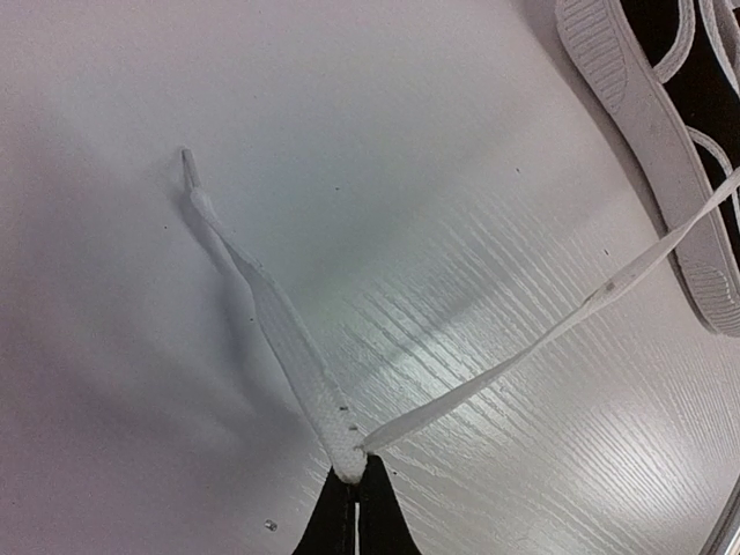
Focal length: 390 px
> Find the distance between the spot at pixel 628,415 and the camera. Answer in m. Reply in plain English.
The range from the camera to the spot at pixel 628,415 is 0.155 meters.
> Is the spot at pixel 179,212 out past 0.073 meters from the camera? Reply YES or NO.
YES
> Pick the nearer of the spot at pixel 605,269 and the spot at pixel 158,157. Reply in plain English.
Between the spot at pixel 605,269 and the spot at pixel 158,157, the one closer to the camera is the spot at pixel 158,157.
> From the camera, how far is the spot at pixel 190,49 (m)? Reply in plain English.
In this image, the depth of the spot at pixel 190,49 is roughly 0.118 meters.
> is the spot at pixel 194,301 further away than 0.05 meters from cam
Reply YES or NO.
YES
> In this picture, how far from the camera is the spot at pixel 231,325 (m)? Reply in plain English.
Judging by eye, the spot at pixel 231,325 is 0.115 meters from the camera.
> How far is it from the spot at pixel 179,212 over to the spot at pixel 190,49 (m)? Reply in plain English.
The estimated distance from the spot at pixel 190,49 to the spot at pixel 179,212 is 0.062 meters.
